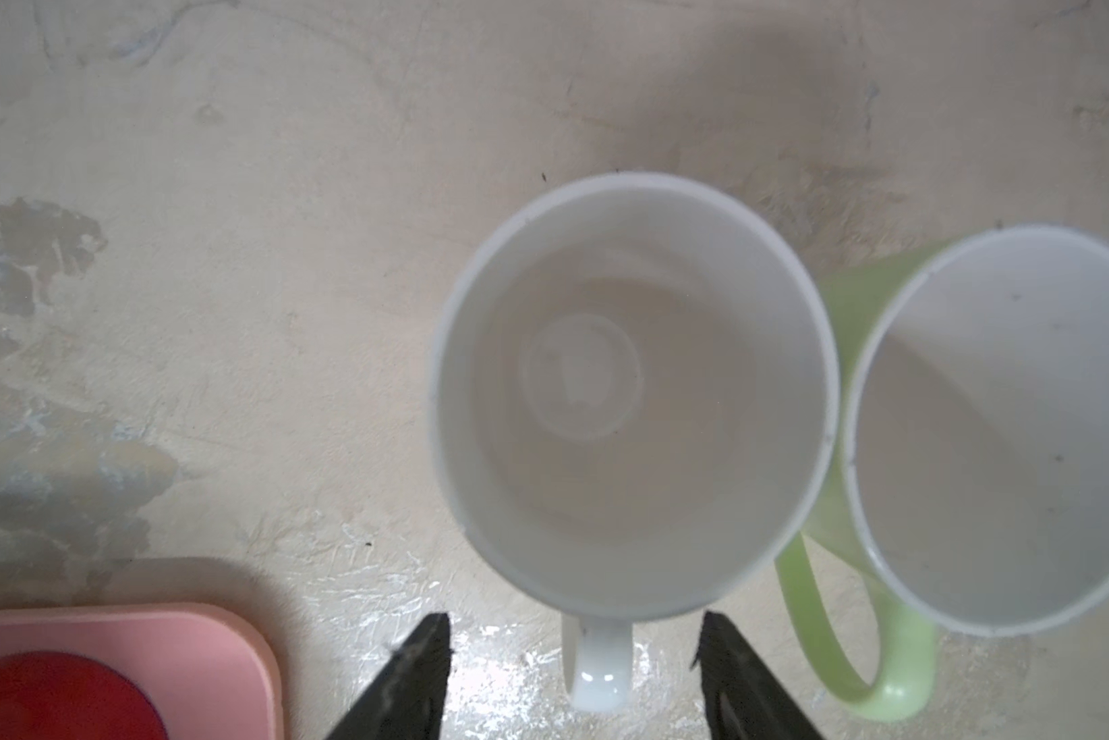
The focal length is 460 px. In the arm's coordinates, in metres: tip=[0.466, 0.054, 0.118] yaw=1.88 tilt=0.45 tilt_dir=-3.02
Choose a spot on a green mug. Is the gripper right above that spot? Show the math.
Green mug: pixel (1016, 431)
Where the gripper would land: (567, 625)
Offset right in the image ≈ 0.124 m
Offset up in the image ≈ 0.037 m
Image right, in the arm's axes = (cos(yaw), sin(yaw)) = (cos(1.88), sin(1.88)) = (-0.304, 0.953)
Image up, in the arm's axes = (-sin(yaw), cos(yaw)) = (-0.953, -0.304)
Move = offset right × image right + offset up × image up = 0.124 × (-0.304, 0.953) + 0.037 × (-0.953, -0.304) = (-0.073, 0.107) m
Goal = tip + move = (0.466, 0.054) + (-0.073, 0.107) = (0.393, 0.161) m
Length of the move = √((-0.073)² + 0.107²) = 0.130 m
Lined up (within 0.02 m)? 0.130 ≥ 0.02, so no
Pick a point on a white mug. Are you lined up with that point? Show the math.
White mug: pixel (629, 395)
Where the gripper would land: (567, 625)
Offset right in the image ≈ 0.032 m
Offset up in the image ≈ 0.044 m
Image right, in the arm's axes = (cos(yaw), sin(yaw)) = (cos(1.88), sin(1.88)) = (-0.304, 0.953)
Image up, in the arm's axes = (-sin(yaw), cos(yaw)) = (-0.953, -0.304)
Move = offset right × image right + offset up × image up = 0.032 × (-0.304, 0.953) + 0.044 × (-0.953, -0.304) = (-0.052, 0.017) m
Goal = tip + move = (0.466, 0.054) + (-0.052, 0.017) = (0.414, 0.071) m
Length of the move = √((-0.052)² + 0.017²) = 0.055 m
Lined up (within 0.02 m)? 0.055 ≥ 0.02, so no
